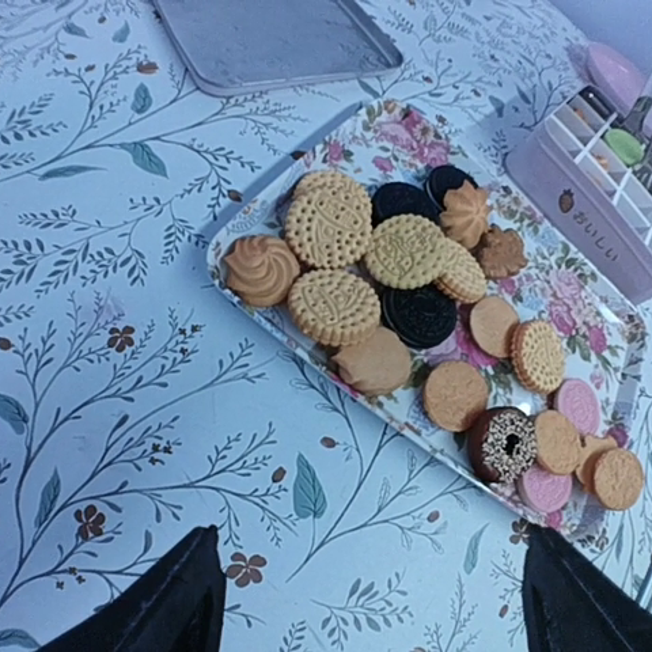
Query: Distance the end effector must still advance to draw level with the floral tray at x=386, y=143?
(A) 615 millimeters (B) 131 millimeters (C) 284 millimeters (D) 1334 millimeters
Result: (C) 284 millimeters
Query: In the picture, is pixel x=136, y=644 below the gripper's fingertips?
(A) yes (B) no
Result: (A) yes
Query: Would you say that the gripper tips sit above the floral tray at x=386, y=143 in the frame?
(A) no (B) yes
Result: (A) no
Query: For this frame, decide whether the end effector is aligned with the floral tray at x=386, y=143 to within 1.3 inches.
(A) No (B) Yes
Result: (A) No
